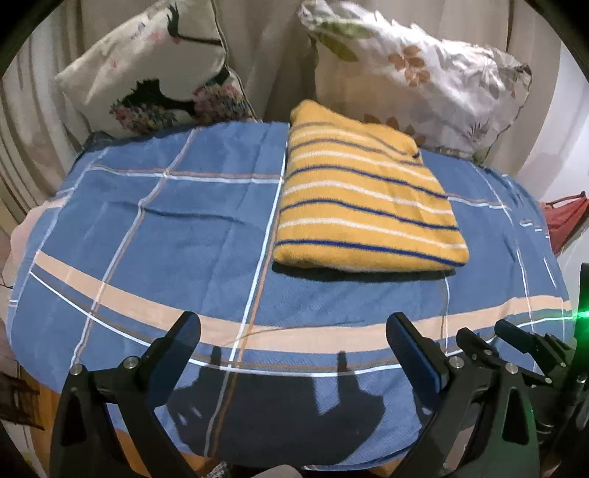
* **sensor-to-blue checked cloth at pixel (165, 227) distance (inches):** 9.4
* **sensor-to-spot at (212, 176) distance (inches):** 11.3
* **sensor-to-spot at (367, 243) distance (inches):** 7.5
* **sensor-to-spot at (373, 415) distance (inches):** 5.6
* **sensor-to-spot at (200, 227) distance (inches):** 9.4
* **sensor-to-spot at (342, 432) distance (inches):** 5.3
